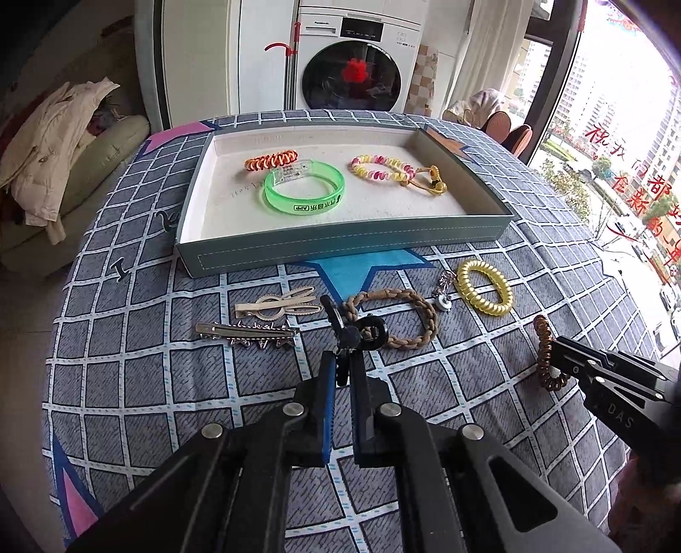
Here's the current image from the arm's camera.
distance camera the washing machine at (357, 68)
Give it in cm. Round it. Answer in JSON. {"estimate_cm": 92}
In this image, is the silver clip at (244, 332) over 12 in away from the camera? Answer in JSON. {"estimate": false}
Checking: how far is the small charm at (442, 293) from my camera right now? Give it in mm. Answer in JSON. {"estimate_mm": 187}
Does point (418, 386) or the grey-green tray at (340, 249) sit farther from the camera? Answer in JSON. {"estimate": "grey-green tray at (340, 249)"}
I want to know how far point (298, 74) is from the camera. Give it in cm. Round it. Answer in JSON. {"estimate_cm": 90}
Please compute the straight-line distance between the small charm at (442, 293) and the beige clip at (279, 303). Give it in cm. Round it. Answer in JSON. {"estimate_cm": 12}
